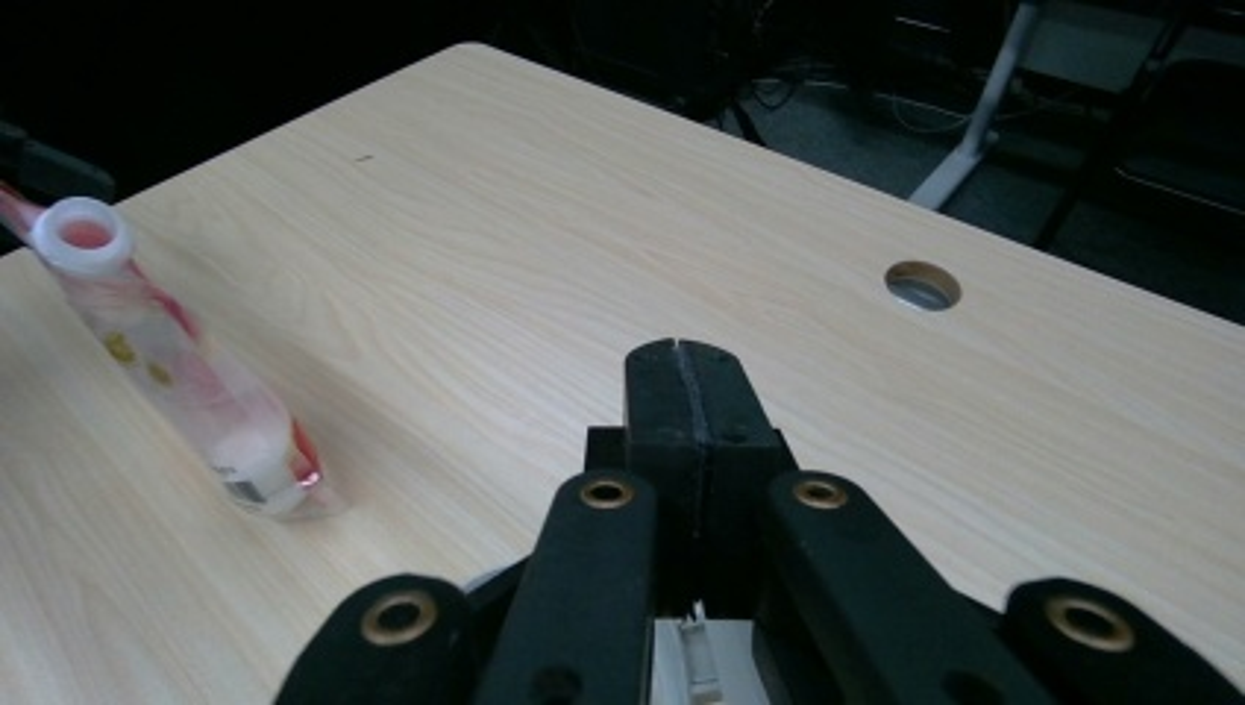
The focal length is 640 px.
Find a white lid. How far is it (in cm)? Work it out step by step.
Location: (80, 233)
Endpoints: (56, 266), (112, 210)
Span in the image = √((112 − 56)² + (266 − 210)²) = 79 px
True span ≈ 2.1 cm
Depth = focal length × true span / span in the image = 640 × 2.1 / 79 = 17.0 cm
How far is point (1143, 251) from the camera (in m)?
1.352
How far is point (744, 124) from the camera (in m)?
1.685
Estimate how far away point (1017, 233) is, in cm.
138.9
